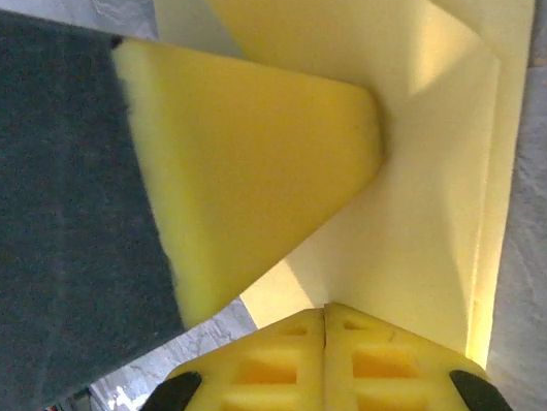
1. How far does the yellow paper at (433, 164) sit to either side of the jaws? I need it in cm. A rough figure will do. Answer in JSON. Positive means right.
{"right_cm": 2}
